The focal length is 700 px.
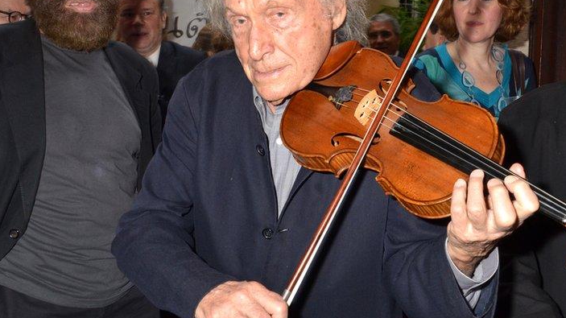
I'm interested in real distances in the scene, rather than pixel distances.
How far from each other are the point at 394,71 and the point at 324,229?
0.55 meters

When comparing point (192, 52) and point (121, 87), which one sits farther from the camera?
point (192, 52)

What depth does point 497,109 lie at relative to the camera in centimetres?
320

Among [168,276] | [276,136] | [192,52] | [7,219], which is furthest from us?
[192,52]

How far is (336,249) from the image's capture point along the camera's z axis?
162 centimetres

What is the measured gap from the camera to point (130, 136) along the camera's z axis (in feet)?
8.68

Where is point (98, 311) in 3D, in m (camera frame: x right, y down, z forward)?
(-0.65, 0.54, 2.52)

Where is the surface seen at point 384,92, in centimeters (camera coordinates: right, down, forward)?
(25, -17, 174)

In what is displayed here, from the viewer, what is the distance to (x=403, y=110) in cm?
166

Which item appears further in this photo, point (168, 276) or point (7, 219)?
point (7, 219)

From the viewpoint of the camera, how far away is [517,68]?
11.2ft

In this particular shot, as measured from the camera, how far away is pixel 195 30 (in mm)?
5657

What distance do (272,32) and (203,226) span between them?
0.49m

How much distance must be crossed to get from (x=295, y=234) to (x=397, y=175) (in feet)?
0.88

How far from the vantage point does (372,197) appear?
5.41 ft

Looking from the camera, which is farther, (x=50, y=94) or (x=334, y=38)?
(x=50, y=94)

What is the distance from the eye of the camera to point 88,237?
98.0 inches

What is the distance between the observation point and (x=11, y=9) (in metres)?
3.76

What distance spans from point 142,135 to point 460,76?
1.52 metres

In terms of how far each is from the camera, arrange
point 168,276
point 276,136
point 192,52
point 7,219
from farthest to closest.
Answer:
point 192,52
point 7,219
point 276,136
point 168,276

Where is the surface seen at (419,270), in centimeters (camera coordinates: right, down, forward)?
(29, 24, 151)

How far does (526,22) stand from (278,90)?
94.4 inches

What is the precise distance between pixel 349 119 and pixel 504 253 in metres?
0.75
